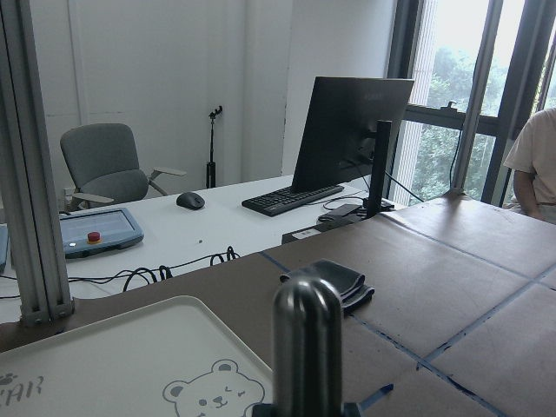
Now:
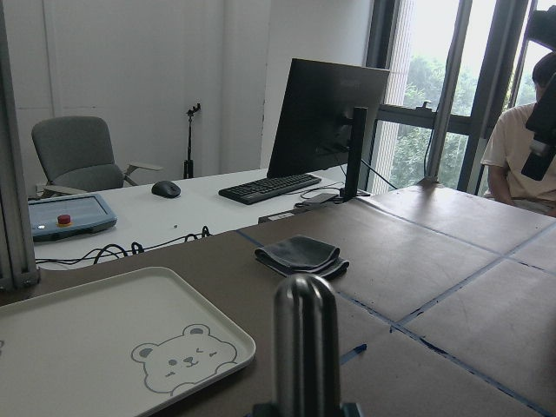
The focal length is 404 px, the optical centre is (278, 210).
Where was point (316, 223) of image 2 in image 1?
[340, 243]
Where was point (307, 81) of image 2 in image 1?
[332, 99]
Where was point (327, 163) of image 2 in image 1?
[351, 175]
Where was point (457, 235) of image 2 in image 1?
[484, 256]
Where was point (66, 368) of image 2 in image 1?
[101, 408]
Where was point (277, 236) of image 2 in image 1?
[302, 260]
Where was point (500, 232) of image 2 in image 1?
[529, 251]
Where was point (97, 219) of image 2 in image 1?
[125, 235]
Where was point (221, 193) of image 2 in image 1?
[244, 204]
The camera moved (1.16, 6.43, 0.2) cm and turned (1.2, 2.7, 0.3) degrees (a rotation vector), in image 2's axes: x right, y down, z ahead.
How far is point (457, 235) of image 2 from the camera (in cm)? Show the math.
Match in image 1: (484, 256)
Lens distortion: small
With the camera's turn undone = (484, 256) rotated by (-1.2, -2.7, -0.3) degrees = (461, 262)
Disparity in y = 262 - 235 = 27 px
Pixels from centre = 262 - 210 = 52 px
Depth = (focal length × move down - pixels from centre × move ahead) / disparity = (404 × 6.43 - 52 × 0.2) / 27 = (2597.72 - 10.4) / 27 = 2587.32 / 27 = 95.8 cm
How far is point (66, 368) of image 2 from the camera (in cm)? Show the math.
Match in image 1: (101, 408)
Lens distortion: small
With the camera's turn undone = (101, 408) rotated by (-1.2, -2.7, -0.3) degrees = (77, 424)
Disparity in y = 424 - 368 = 56 px
Pixels from centre = 424 - 210 = 214 px
Depth = (focal length × move down - pixels from centre × move ahead) / disparity = (404 × 6.43 - 214 × 0.2) / 56 = (2597.72 - 42.8) / 56 = 2554.92 / 56 = 45.6 cm
